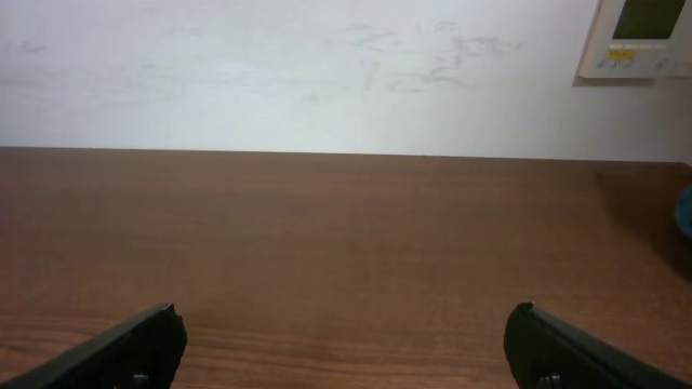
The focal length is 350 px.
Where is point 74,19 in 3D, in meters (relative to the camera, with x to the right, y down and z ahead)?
(-0.420, -0.271, 0.543)

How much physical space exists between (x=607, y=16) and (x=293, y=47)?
1.496 feet

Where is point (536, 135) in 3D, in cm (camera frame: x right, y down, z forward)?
(33.1, -9.8, 59.6)

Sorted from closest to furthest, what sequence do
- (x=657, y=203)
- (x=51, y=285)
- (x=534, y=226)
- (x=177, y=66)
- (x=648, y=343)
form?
(x=648, y=343) → (x=51, y=285) → (x=534, y=226) → (x=657, y=203) → (x=177, y=66)

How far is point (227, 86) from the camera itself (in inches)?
22.97

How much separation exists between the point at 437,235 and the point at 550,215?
16.5 centimetres

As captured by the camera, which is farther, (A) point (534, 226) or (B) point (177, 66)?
(B) point (177, 66)

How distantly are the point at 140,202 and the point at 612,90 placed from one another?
28.87 inches

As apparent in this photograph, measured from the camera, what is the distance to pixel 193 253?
38.5cm

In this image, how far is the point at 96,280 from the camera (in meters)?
0.347

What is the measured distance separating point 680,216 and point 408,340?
38.5 centimetres

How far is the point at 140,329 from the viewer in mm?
77

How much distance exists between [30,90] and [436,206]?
0.707 m

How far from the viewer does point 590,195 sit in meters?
0.507

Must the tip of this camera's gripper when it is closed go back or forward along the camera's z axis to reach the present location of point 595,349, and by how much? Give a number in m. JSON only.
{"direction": "back", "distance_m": 0.029}

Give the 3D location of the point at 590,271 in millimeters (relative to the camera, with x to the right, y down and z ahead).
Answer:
(259, 82, 363)

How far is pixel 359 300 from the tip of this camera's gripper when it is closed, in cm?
24.2

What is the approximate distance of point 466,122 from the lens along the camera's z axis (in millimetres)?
592

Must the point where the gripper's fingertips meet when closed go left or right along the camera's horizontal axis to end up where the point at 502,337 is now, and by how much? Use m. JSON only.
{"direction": "right", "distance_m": 0.134}

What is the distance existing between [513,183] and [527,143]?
11.5 centimetres

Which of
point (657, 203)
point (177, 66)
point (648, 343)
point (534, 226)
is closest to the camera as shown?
point (648, 343)

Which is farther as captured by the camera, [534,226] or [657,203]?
[657,203]

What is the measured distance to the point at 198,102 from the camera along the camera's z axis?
0.598m

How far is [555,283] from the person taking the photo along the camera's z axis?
349 millimetres

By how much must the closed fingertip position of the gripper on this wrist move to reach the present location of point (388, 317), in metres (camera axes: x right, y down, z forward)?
(0.041, 0.075, 0.215)

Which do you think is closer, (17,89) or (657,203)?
(657,203)

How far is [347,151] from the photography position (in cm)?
62.9
